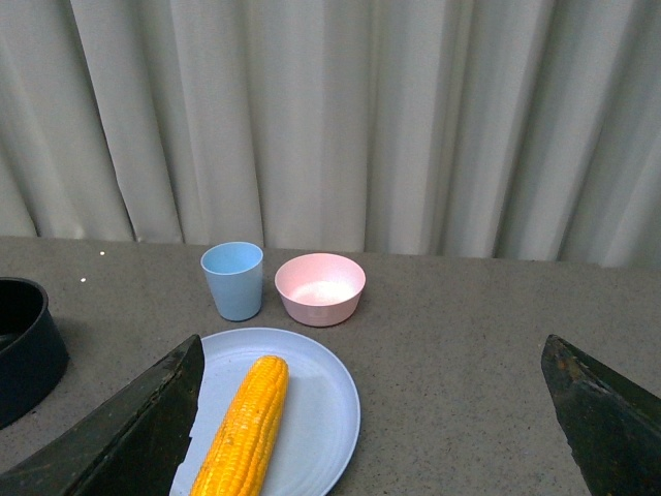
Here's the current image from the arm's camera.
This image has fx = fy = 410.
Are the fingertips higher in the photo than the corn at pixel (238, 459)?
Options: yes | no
yes
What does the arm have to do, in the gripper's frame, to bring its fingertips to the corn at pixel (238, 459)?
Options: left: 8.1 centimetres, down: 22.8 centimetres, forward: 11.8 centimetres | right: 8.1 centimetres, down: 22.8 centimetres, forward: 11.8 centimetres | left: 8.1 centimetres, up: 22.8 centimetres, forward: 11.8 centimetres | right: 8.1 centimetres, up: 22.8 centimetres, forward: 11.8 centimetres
left: 8.1 centimetres, down: 22.8 centimetres, forward: 11.8 centimetres
